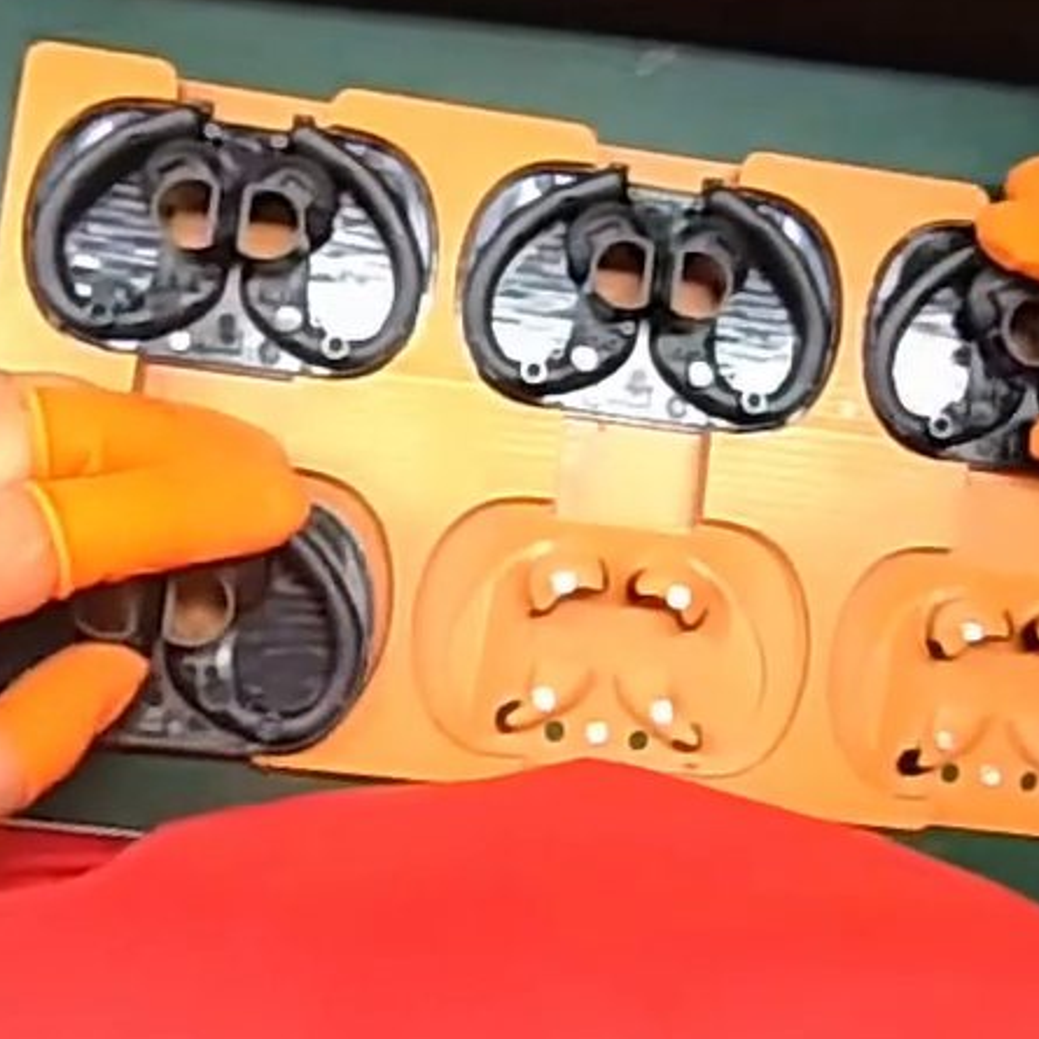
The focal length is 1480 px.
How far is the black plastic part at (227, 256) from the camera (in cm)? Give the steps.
Edges: (25, 207), (432, 272)
Physical size ≈ 9.5 cm
Apparent size = √((432 - 25)² + (272 - 207)²) = 412 px
Distance from the camera = focal length · physical size / apparent size = 1480 · 9.5 / 412 = 34.1 cm
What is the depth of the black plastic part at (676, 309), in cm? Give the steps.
Edges: (461, 276), (839, 326)
Physical size ≈ 9.1 cm
Apparent size = √((839 - 461)² + (326 - 276)²) = 381 px
Distance from the camera = focal length · physical size / apparent size = 1480 · 9.1 / 381 = 35.3 cm
